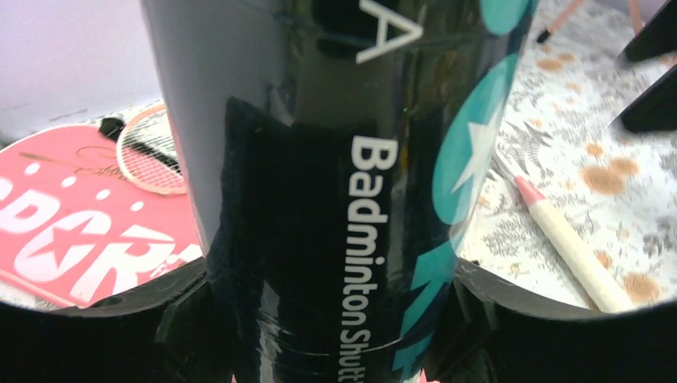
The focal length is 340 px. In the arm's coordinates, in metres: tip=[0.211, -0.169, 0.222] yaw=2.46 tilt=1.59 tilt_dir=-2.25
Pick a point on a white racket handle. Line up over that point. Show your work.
White racket handle: at (605, 291)
Going straight down, the gripper lands at: (355, 367)
Offset right in the picture ≈ 0.231 m
Offset up in the picture ≈ 0.055 m
Picture right, in the arm's axes = (cos(yaw), sin(yaw)) = (cos(2.46), sin(2.46)) = (-0.777, 0.630)
Picture up, in the arm's axes = (-sin(yaw), cos(yaw)) = (-0.630, -0.777)
Move = offset right · picture right + offset up · picture up = 0.231 · (-0.777, 0.630) + 0.055 · (-0.630, -0.777) = (-0.214, 0.103) m
Target = tip + move = (0.211, -0.169) + (-0.214, 0.103) = (-0.003, -0.066) m
Length of the move = √((-0.214)² + 0.103²) = 0.237 m
Lined up to begin with (within 0.02 m)? 0.237 ≥ 0.02, so no
